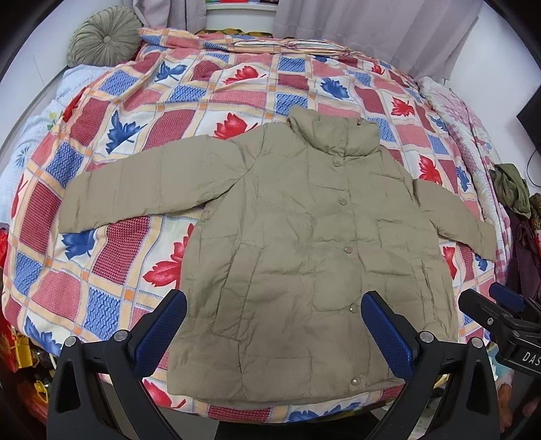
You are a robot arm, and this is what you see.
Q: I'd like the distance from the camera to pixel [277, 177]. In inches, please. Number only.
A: 15.3
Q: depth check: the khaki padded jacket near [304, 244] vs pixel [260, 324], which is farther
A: khaki padded jacket near [304, 244]
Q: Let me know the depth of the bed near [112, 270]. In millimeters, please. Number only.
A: 293
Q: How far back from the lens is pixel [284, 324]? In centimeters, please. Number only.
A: 28.7
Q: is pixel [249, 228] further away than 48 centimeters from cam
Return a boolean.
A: false
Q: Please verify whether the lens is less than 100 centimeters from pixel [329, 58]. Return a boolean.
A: true
